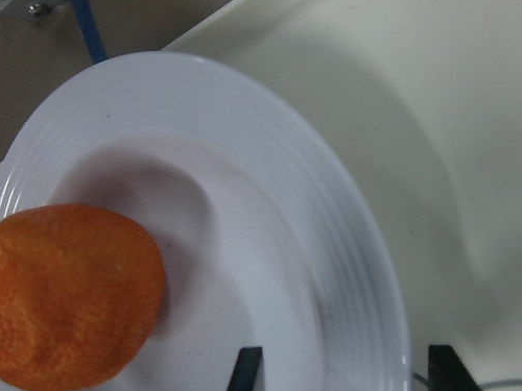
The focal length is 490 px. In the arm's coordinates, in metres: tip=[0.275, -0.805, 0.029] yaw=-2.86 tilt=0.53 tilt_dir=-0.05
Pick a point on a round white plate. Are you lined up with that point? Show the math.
Round white plate: pixel (168, 140)
Where the gripper would land: (344, 371)
Error right in the image ≈ -0.076 m
Error up in the image ≈ 0.084 m
Image right, in the arm's axes = (cos(yaw), sin(yaw)) = (cos(-2.86), sin(-2.86)) = (-0.961, -0.278)
Image up, in the arm's axes = (-sin(yaw), cos(yaw)) = (0.278, -0.961)
Move = error right * image right + error up * image up = -0.076 * (-0.961, -0.278) + 0.084 * (0.278, -0.961) = (0.096, -0.060) m
New position = tip + move = (0.275, -0.805) + (0.096, -0.060) = (0.371, -0.865) m
Length of the move = sqrt(0.096^2 + (-0.060)^2) = 0.113 m
Lined up (within 0.02 m)? 0.113 >= 0.02, so no
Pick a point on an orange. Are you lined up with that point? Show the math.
Orange: pixel (69, 275)
Where the gripper would land: (344, 371)
Error right in the image ≈ -0.096 m
Error up in the image ≈ 0.032 m
Image right, in the arm's axes = (cos(yaw), sin(yaw)) = (cos(-2.86), sin(-2.86)) = (-0.961, -0.278)
Image up, in the arm's axes = (-sin(yaw), cos(yaw)) = (0.278, -0.961)
Move = error right * image right + error up * image up = -0.096 * (-0.961, -0.278) + 0.032 * (0.278, -0.961) = (0.101, -0.004) m
New position = tip + move = (0.275, -0.805) + (0.101, -0.004) = (0.376, -0.809) m
Length of the move = sqrt(0.101^2 + (-0.004)^2) = 0.101 m
Lined up (within 0.02 m)? 0.101 >= 0.02, so no
